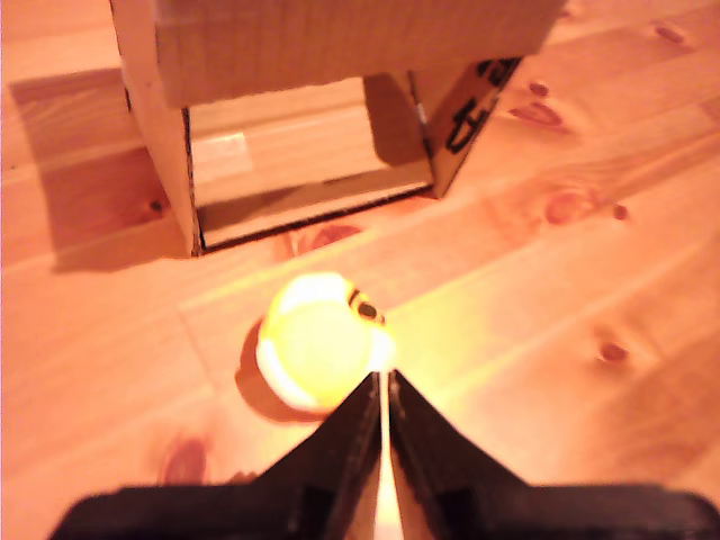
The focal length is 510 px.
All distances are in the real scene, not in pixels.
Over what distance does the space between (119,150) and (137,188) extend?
0.027m

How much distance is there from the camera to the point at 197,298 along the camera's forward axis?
24.5cm

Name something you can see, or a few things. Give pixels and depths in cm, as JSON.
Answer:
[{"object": "footbag", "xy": [316, 341], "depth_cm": 19.0}, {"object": "tower", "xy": [336, 46], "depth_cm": 16.7}]

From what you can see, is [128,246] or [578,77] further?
[578,77]

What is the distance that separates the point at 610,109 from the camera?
38.1 cm

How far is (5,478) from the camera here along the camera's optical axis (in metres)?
0.195

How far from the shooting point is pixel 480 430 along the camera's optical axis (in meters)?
0.244

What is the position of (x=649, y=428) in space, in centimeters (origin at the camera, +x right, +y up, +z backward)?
(14.8, -7.9, -26.4)

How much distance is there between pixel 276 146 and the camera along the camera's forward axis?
0.855 ft

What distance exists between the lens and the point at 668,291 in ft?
1.016

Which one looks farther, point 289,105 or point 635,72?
point 635,72

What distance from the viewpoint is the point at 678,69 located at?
0.426 meters

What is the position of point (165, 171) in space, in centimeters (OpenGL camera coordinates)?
(-9.4, 4.9, -24.2)

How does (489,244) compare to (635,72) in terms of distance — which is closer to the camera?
(489,244)

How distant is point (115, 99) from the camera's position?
289 millimetres

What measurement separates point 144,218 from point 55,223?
0.131 feet

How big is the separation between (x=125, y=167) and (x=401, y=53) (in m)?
0.166

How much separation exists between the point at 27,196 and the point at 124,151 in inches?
2.03
